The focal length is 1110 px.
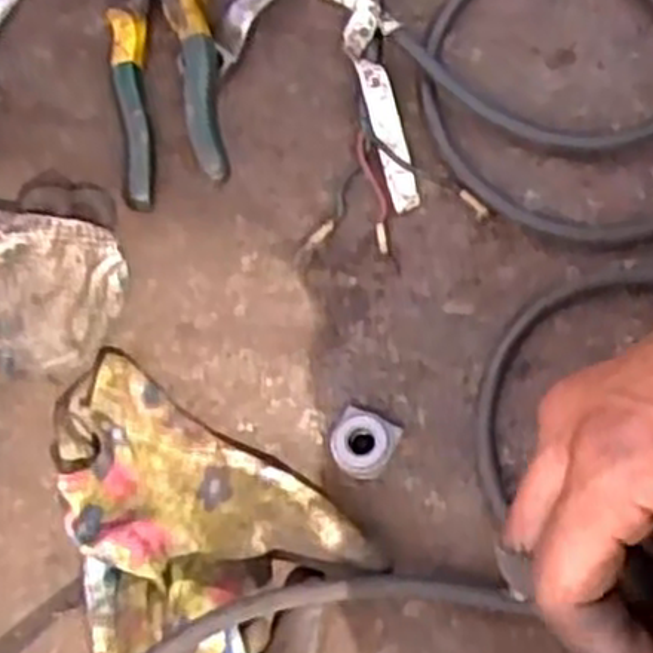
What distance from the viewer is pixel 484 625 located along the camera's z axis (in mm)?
473

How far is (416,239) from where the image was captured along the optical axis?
0.526m

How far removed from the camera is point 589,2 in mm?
567

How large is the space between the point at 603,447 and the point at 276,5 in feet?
1.132

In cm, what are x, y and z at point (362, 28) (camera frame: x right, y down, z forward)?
(1.8, -14.6, 53.8)

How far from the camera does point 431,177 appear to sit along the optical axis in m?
0.532

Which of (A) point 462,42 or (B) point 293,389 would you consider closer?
(B) point 293,389

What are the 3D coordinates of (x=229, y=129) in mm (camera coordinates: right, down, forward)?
(-49, -100, 561)

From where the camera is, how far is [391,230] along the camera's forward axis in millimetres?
529

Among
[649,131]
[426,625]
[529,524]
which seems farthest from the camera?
[649,131]

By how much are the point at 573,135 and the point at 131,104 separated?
0.217 meters

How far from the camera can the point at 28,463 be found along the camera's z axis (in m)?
0.512

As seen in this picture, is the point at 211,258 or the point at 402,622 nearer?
the point at 402,622

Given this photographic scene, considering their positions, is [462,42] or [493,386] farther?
[462,42]

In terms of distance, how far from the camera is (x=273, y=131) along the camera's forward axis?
560 mm

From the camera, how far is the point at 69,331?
1.617ft

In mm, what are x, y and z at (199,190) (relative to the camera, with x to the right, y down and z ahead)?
(-62, -66, 544)

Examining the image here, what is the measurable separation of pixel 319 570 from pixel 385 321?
0.387 feet

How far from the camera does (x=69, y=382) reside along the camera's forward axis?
1.717 feet

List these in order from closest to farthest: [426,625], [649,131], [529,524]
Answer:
[529,524], [426,625], [649,131]

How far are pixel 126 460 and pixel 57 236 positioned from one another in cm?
10.4

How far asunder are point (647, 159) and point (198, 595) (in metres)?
0.292

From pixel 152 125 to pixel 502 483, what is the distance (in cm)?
24.3
